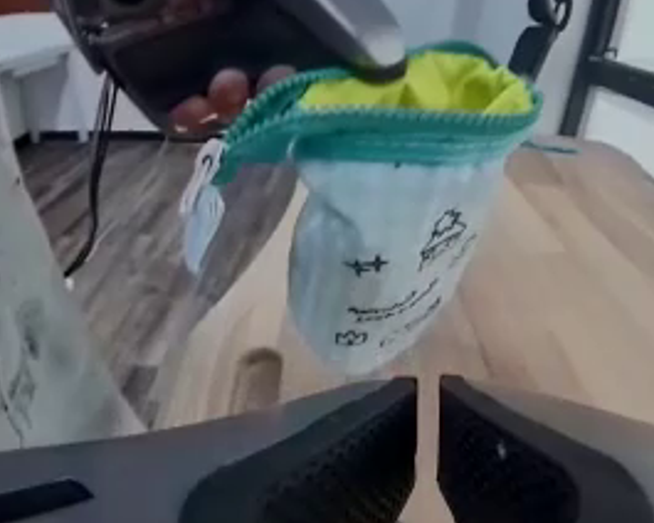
Q1. What's the length of the vector from point (635, 514) to the pencil pouch at (383, 240)? Roughly is fine. Tell me briefly.
A1. They're about 97mm apart.

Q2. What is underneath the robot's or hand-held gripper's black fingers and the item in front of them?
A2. A light wooden surface is below them.

Q3. Tell me the distance from the viewpoint to the pencil pouch at (383, 240). Roughly is fine. Tell me briefly.
A3. Roughly 120mm.

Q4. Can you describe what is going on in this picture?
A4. A pale fabric pouch with a green zipper and a yellow lining is open above a light wooden tabletop, and a hand with a dark device is at its upper left edge. Two black gripper fingers point towards it from the bottom of the view. Behind the table there is a grey wood-look floor, a white table and a dark-framed window or door.

Q5. Need to know if point (173, 82) is further from the camera than point (361, 247).
A5. yep

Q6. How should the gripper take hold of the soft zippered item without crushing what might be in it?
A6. Pinch the fabric edge gently.

